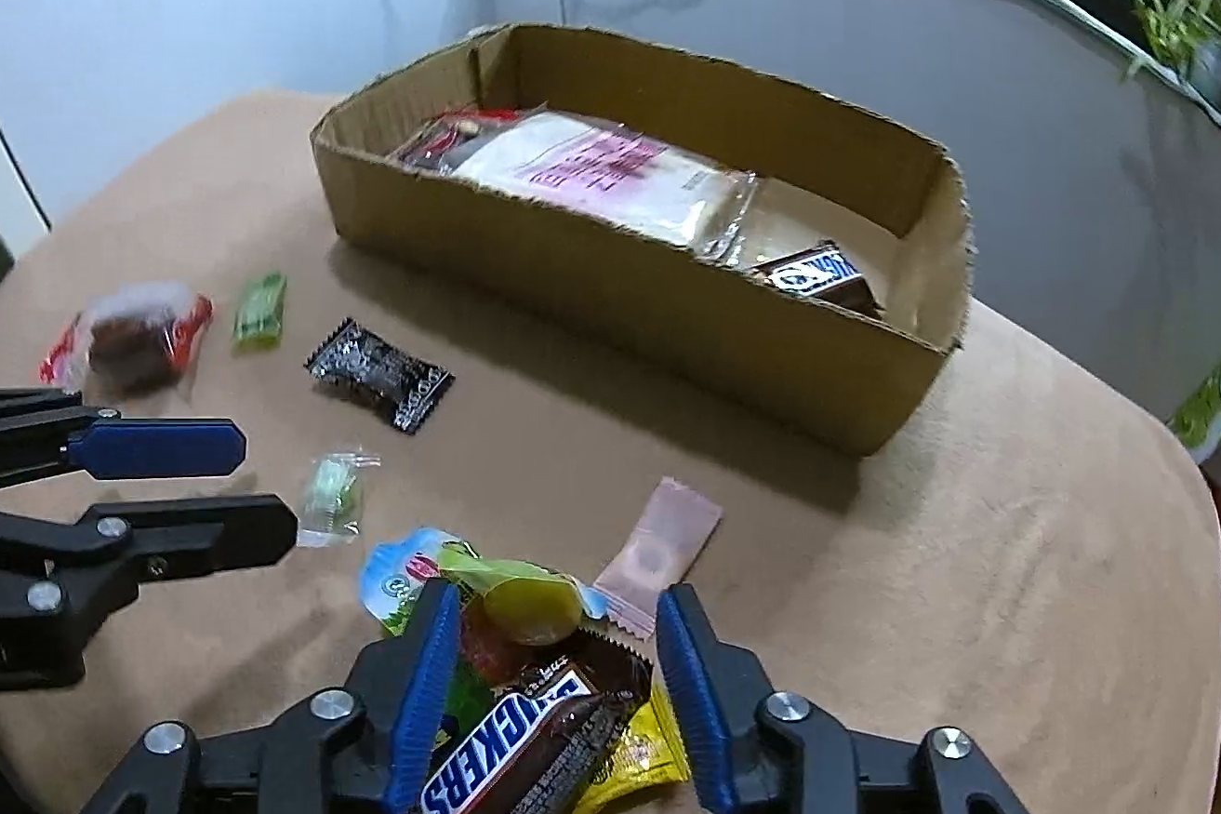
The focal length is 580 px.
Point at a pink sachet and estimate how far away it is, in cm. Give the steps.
Position in the image: (661, 548)
Opposite edges: (631, 530), (690, 569)
Span in pixels = sqrt((690 - 631)**2 + (569 - 530)**2) = 71 px
Real span ~ 2.1 cm
Distance from the camera = focal length * real span / span in pixels = 580 * 2.1 / 71 = 17.2 cm
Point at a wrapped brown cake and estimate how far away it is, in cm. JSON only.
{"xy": [131, 339], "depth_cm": 18.6}
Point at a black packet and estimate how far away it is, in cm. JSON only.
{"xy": [378, 371], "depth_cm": 19.7}
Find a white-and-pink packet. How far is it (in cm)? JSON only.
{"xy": [605, 176], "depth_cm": 20.5}
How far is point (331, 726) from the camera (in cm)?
7.0
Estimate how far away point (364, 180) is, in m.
0.196
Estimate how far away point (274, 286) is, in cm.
23.3
